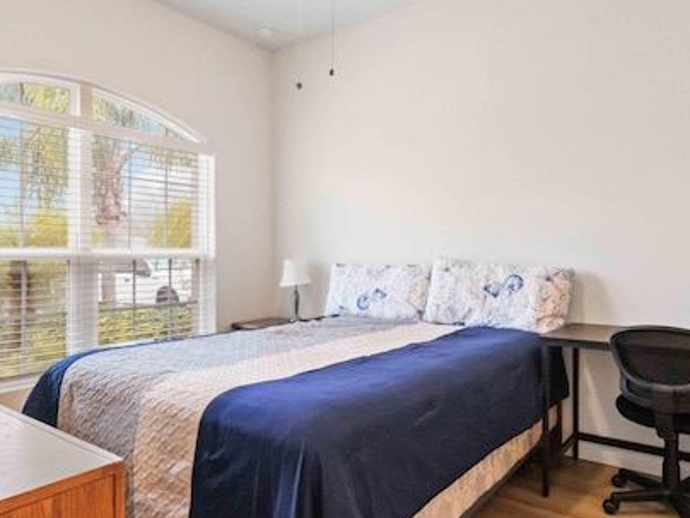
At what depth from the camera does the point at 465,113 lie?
3415mm

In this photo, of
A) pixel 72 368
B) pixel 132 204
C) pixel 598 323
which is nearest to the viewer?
pixel 72 368

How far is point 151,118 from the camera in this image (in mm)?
3573

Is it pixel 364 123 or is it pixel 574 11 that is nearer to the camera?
pixel 574 11

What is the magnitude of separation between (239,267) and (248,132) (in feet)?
3.66

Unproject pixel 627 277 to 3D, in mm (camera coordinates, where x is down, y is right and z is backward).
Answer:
(107, 1572, -2831)

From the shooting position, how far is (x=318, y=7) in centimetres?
366

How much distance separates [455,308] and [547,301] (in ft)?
1.78

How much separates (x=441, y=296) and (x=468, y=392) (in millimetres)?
1254

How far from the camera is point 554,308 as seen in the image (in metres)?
2.82

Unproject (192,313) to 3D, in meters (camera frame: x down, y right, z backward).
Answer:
(0.42, -1.16, -3.85)

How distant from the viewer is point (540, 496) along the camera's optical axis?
2533mm

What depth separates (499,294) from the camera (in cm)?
300

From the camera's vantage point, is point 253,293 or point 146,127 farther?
point 253,293

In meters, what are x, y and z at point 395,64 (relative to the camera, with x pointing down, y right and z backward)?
(-1.41, 0.37, -3.73)

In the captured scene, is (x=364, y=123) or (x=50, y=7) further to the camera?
(x=364, y=123)

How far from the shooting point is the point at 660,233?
2.74m

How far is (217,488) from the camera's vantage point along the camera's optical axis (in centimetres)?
150

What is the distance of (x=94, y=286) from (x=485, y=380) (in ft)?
8.07

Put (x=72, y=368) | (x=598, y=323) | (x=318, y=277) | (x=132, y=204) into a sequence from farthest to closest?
(x=318, y=277) → (x=132, y=204) → (x=598, y=323) → (x=72, y=368)

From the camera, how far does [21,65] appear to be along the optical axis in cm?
282

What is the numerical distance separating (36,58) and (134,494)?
2471 millimetres

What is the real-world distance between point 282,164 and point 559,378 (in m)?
2.78
